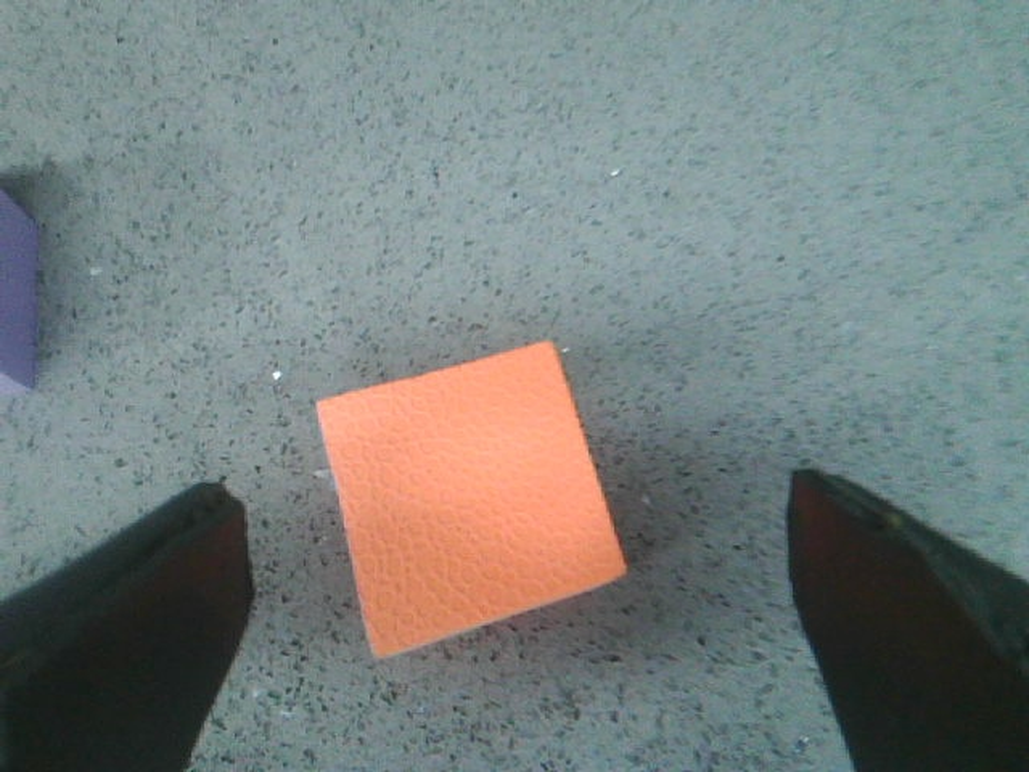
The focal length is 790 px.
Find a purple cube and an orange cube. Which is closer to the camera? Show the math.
Purple cube: pixel (13, 314), depth ~ 23.8 cm
Orange cube: pixel (468, 491), depth ~ 18.5 cm
Compare the depths: 18.5 < 23.8
Answer: orange cube
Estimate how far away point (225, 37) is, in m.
0.300
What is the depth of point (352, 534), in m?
0.180
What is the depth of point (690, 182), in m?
0.286
